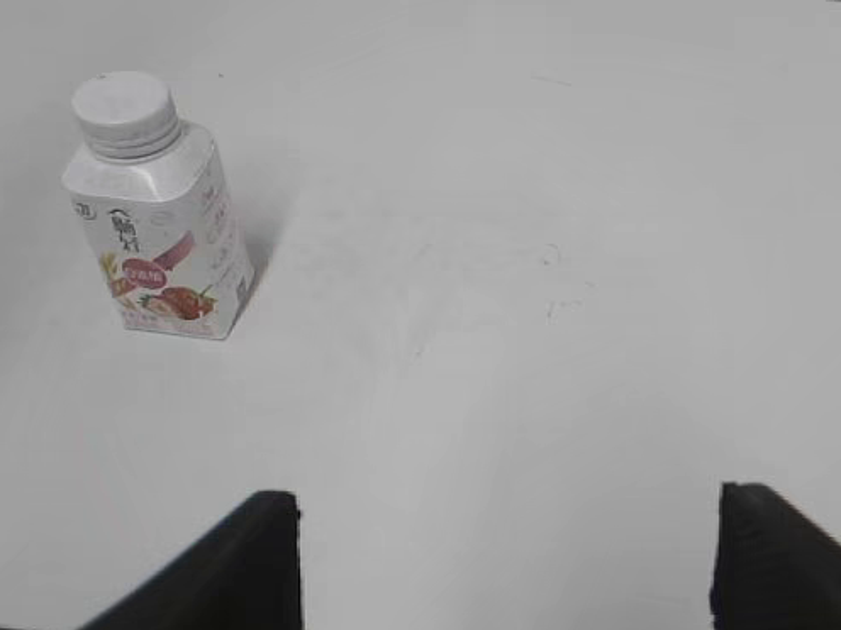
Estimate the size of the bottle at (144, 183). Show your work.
Physical span ≈ 12.8 cm
Endpoints: (112, 74), (190, 335)
Span in the image = √((190 − 112)² + (335 − 74)²) = 272 px
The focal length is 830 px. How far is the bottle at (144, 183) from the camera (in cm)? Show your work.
Distance from the camera = focal length × physical span ÷ span in the image = 830 × 12.8 ÷ 272 = 39.1 cm
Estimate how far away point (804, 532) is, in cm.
10.1
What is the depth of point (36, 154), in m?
0.512
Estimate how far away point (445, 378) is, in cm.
42.7
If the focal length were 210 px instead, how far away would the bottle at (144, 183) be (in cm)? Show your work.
Distance from the camera = focal length × physical span ÷ span in the image = 210 × 12.8 ÷ 272 = 9.9 cm
